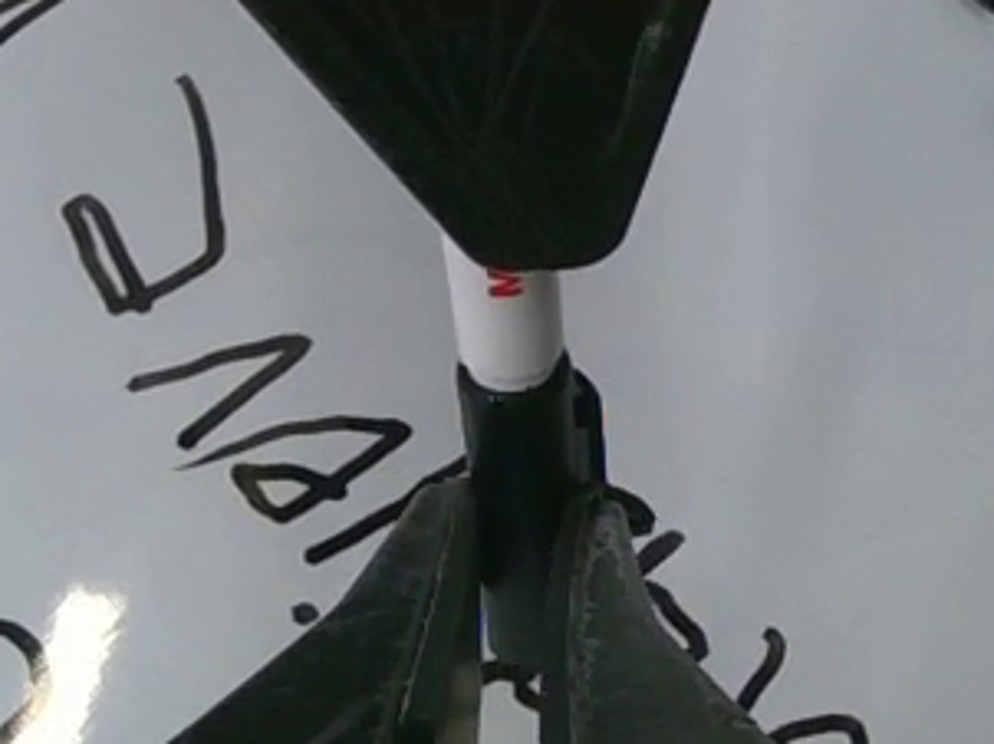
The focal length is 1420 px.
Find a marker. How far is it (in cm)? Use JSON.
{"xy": [501, 344], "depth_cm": 12.6}
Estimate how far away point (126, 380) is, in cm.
24.2
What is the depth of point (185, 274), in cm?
24.9
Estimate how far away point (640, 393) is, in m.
0.24
